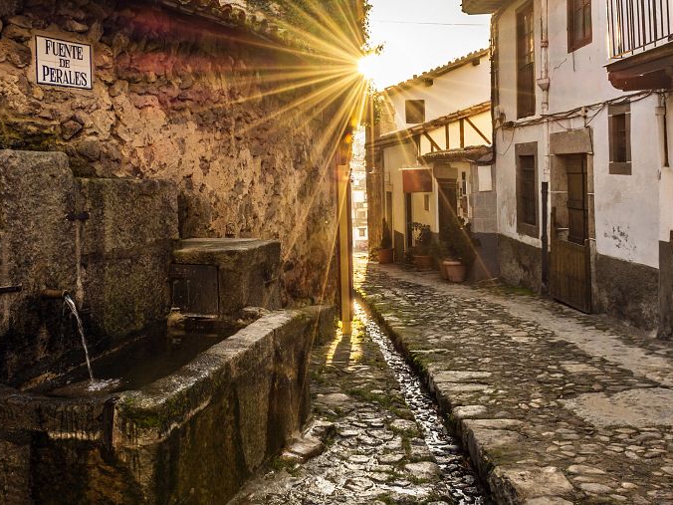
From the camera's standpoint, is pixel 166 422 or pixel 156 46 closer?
pixel 166 422

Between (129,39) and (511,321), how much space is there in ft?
20.4

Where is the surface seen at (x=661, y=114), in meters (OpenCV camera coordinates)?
(3.43, -1.46, 7.95)

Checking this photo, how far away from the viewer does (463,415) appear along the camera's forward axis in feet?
17.7

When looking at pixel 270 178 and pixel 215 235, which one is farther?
pixel 270 178

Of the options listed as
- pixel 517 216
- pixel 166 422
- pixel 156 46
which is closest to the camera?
pixel 166 422

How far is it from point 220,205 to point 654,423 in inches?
148

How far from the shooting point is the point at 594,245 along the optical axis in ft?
33.0

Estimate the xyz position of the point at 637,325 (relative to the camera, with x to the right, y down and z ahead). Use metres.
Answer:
(3.49, 0.84, 8.72)

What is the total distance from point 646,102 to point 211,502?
6.91 metres

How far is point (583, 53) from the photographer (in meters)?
10.2

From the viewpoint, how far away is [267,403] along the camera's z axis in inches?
172

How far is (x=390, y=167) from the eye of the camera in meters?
24.1

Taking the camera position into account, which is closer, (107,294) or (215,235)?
(107,294)

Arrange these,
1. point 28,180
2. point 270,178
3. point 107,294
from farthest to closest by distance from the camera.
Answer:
1. point 270,178
2. point 107,294
3. point 28,180

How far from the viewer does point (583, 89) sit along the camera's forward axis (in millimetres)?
10279

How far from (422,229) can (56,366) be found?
15973 millimetres

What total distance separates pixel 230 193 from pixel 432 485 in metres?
3.24

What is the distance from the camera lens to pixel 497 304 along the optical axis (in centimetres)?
1115

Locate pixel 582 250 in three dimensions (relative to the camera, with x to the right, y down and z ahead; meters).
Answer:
(3.39, -0.03, 10.34)

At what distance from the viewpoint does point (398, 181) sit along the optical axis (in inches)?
899

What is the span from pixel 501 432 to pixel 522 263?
851 centimetres

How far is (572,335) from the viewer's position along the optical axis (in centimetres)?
851
